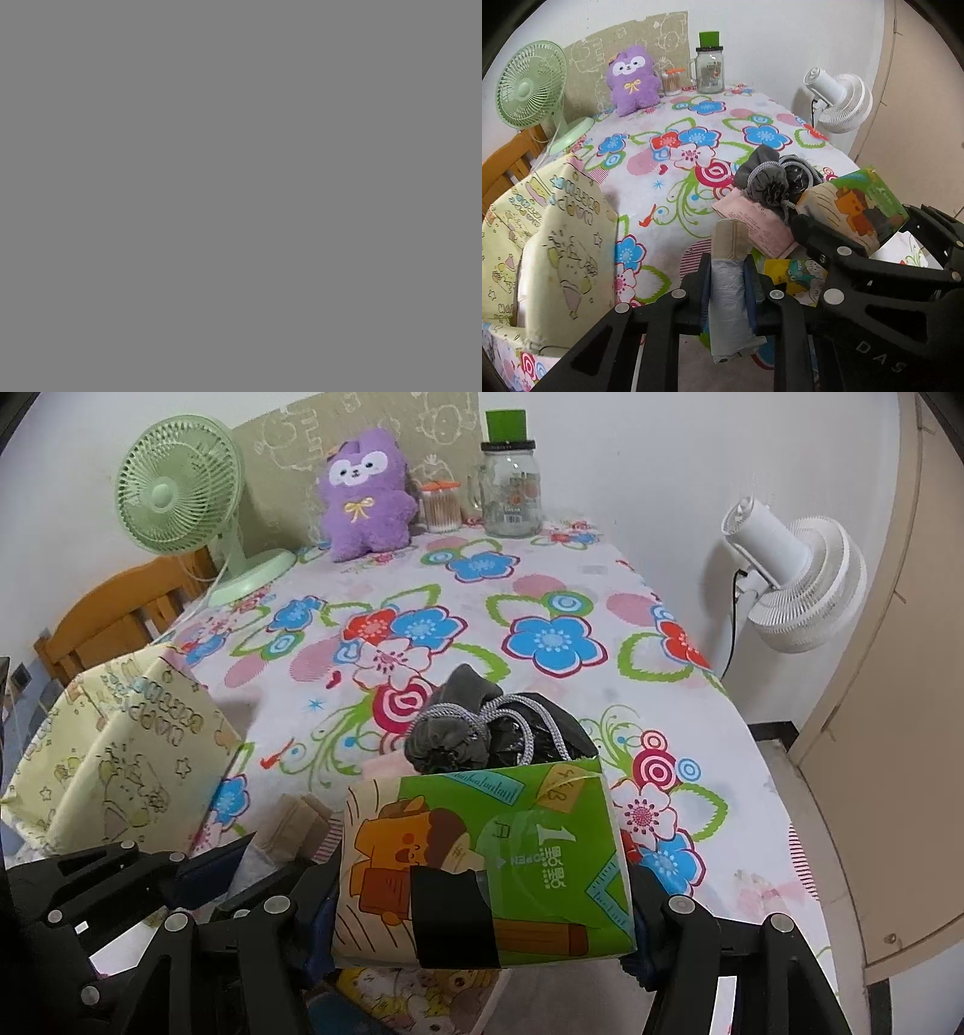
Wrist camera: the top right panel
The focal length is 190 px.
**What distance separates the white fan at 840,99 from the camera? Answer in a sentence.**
In camera coordinates, the white fan at 840,99 has a depth of 500mm.

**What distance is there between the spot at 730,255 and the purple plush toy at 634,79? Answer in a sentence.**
The direct distance between the spot at 730,255 and the purple plush toy at 634,79 works out to 479mm.

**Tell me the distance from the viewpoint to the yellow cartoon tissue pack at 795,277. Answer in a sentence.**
The yellow cartoon tissue pack at 795,277 sits 126mm from the camera.

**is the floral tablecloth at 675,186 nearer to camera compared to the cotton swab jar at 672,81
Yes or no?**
Yes.

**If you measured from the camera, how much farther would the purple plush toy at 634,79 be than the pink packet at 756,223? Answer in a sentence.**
The range offset of the purple plush toy at 634,79 beyond the pink packet at 756,223 is 162mm.

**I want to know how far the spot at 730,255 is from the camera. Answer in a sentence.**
From the viewpoint of this photo, the spot at 730,255 is 108mm away.

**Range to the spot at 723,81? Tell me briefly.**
The spot at 723,81 lies at roughly 416mm from the camera.

